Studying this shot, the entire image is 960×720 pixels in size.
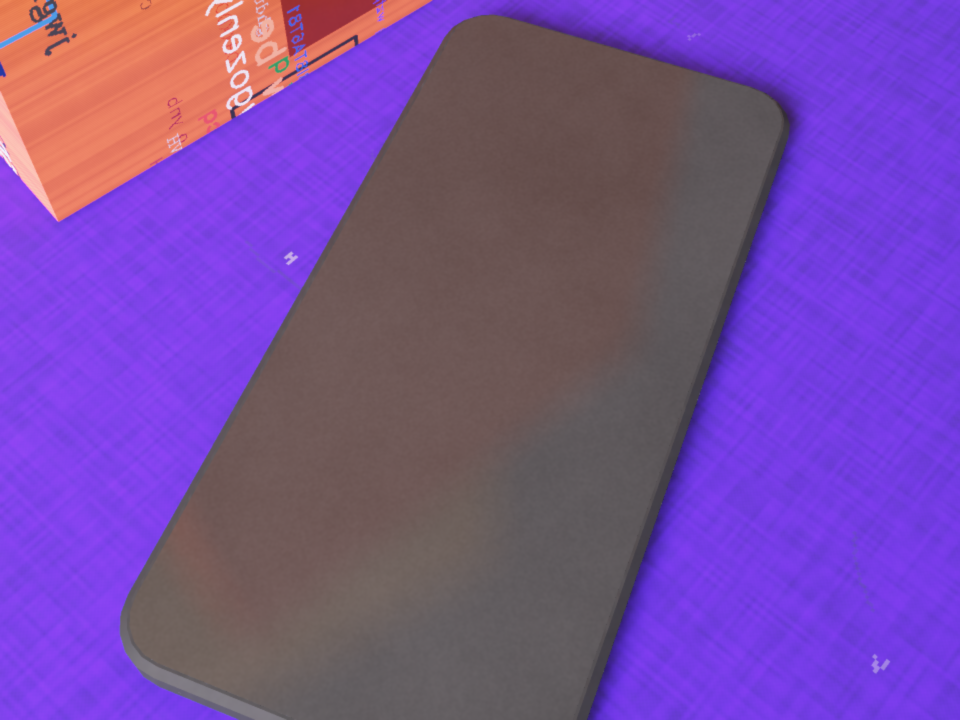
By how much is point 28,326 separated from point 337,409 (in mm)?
65

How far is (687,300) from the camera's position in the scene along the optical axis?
9.17 inches

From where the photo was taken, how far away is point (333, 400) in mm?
221

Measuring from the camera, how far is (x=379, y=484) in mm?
213

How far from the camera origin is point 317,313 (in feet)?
0.756

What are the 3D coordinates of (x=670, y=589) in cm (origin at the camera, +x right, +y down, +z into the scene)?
(3.2, 3.9, 21.2)

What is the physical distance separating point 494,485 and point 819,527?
0.189ft

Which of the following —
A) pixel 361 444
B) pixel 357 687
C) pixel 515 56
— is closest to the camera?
pixel 357 687

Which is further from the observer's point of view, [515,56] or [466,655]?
[515,56]

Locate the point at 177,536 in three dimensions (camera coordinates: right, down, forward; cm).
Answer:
(-5.0, 2.9, 20.7)

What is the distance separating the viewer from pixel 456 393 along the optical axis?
0.728 feet

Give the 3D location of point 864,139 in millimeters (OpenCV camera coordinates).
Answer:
(81, -47, 265)

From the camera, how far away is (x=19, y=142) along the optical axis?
233 mm

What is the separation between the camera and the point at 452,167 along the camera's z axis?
0.817 ft

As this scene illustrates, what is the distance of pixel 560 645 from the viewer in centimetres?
19.8

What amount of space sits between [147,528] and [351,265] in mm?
61

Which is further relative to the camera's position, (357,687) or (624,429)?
(624,429)

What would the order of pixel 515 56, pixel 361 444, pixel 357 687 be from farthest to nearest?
pixel 515 56
pixel 361 444
pixel 357 687

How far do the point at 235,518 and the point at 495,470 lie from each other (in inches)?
1.75

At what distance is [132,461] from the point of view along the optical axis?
0.733ft

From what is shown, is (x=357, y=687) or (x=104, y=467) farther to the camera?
(x=104, y=467)

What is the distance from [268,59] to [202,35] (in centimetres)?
2.0
